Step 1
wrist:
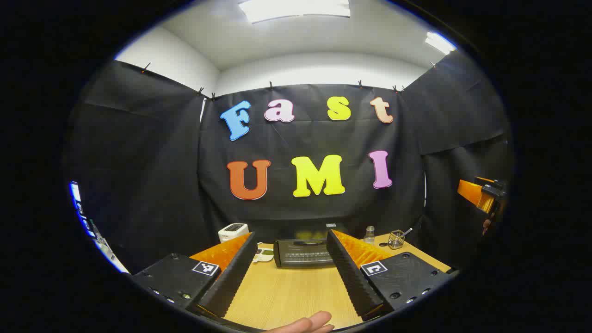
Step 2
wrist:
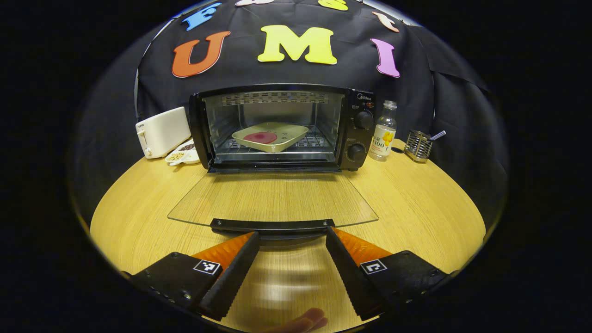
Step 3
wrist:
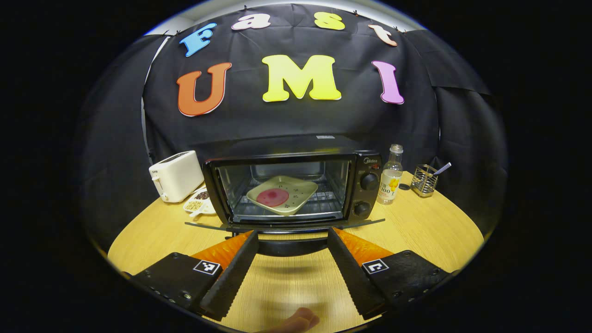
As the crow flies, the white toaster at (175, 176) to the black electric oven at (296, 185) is 401 mm.
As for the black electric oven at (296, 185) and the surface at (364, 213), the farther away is the black electric oven at (296, 185).
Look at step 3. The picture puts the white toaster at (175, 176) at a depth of 378 mm.
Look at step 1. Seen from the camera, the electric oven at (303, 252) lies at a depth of 538 mm.
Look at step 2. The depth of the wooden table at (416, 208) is 208 mm.
